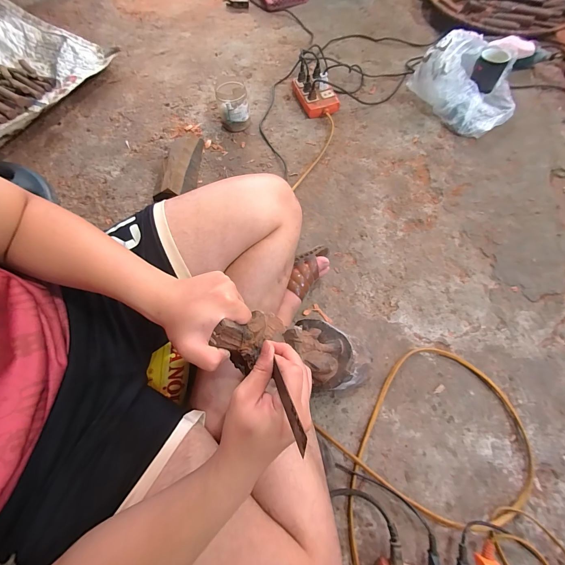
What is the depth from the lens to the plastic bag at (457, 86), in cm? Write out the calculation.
Opposite edges: (424, 54), (512, 115)
True size across the line of sight ≈ 31.6 cm
Size in the image = sqrt((512 - 424)^2 + (115 - 54)^2) = 107 px
Focal length ≈ 280 px
Depth = focal length * true size / size in the image = 280 * 31.6 / 107 = 82.7 cm
